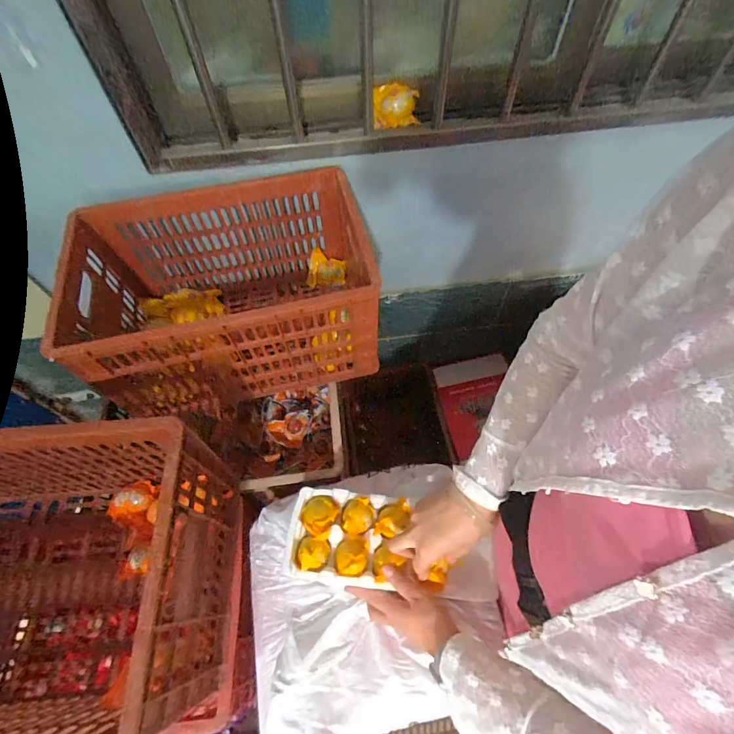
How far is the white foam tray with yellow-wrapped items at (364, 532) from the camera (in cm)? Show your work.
Edges: (290, 553), (450, 569)
Real size: about 22.7 cm
Apparent size = sqrt((450 - 290)^2 + (569 - 553)^2) = 161 px
Focal length: about 390 px
Distance from the camera = focal length * real size / apparent size = 390 * 22.7 / 161 = 55.0 cm
